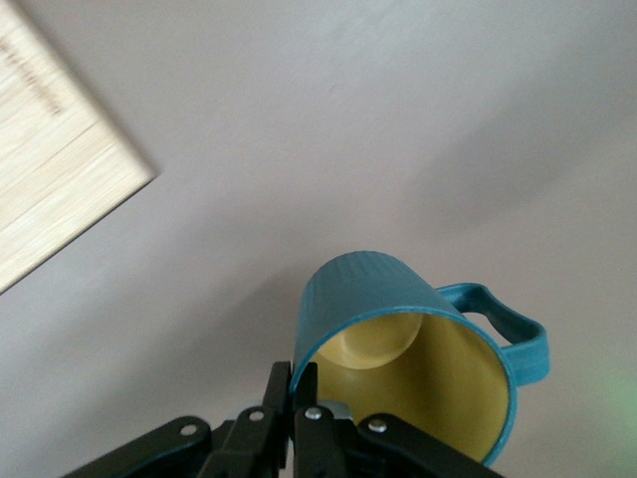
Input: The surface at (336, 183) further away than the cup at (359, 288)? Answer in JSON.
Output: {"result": true}
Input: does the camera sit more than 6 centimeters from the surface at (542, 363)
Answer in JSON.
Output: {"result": true}
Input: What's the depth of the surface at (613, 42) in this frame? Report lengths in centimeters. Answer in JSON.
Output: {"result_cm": 33.9}
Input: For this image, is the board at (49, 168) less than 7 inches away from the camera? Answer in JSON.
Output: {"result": false}
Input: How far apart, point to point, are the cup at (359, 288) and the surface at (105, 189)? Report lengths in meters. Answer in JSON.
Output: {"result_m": 0.287}
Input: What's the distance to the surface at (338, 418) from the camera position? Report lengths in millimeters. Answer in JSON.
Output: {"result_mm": 125}
